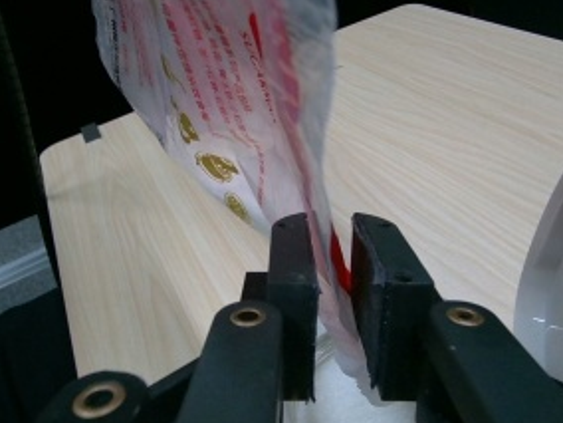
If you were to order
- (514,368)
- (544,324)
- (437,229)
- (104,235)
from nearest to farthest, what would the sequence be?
(514,368) → (544,324) → (437,229) → (104,235)

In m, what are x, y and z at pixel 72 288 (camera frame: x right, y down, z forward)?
(-0.169, 0.063, 0.350)

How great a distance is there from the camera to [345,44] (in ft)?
1.993

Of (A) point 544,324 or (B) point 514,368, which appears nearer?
(B) point 514,368

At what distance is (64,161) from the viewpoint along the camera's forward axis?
51.0 centimetres

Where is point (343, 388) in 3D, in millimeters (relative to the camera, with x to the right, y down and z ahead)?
(36, 100, 241)

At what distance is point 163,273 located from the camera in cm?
34.3

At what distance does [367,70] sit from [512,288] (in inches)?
13.79

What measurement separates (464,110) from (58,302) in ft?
1.500

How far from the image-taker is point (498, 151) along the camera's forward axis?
0.376 m

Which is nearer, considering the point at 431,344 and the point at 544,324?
the point at 431,344

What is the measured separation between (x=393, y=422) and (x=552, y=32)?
5.059ft

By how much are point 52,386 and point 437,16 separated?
2.146ft

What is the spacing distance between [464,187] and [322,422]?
8.67 inches

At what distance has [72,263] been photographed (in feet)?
1.224

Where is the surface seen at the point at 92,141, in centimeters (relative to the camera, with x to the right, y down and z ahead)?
(-23.2, -8.5, 53.5)

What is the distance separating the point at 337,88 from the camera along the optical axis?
0.518 meters

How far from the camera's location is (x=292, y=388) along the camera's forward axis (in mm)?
77

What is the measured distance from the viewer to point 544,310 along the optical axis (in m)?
0.135

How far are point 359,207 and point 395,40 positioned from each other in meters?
0.338

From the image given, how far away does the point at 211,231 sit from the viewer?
0.369 meters

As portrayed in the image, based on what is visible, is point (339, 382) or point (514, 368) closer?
point (514, 368)

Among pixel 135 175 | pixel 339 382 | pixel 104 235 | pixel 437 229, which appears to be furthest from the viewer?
pixel 135 175
